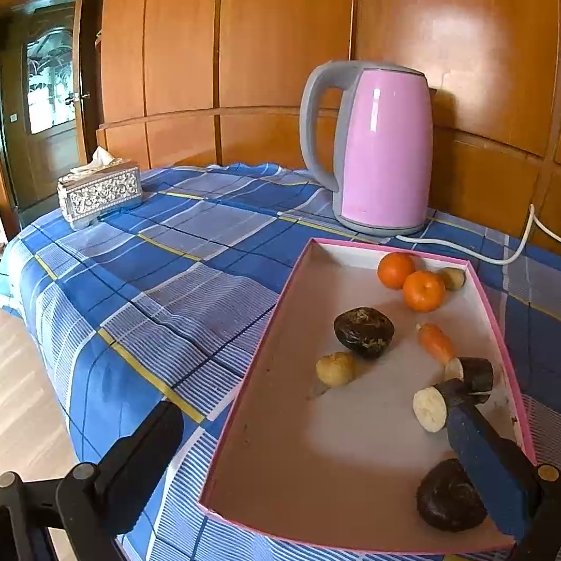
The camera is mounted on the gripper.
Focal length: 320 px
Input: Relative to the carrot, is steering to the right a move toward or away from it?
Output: Toward.
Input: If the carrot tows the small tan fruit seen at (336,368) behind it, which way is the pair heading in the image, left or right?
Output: Right.
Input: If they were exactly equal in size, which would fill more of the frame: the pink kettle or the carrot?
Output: The carrot.
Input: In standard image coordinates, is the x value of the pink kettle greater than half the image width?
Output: Yes.
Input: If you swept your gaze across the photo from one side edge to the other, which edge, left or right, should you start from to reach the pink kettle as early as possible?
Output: Right.
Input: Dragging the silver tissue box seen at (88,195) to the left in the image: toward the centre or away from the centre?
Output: Away from the centre.
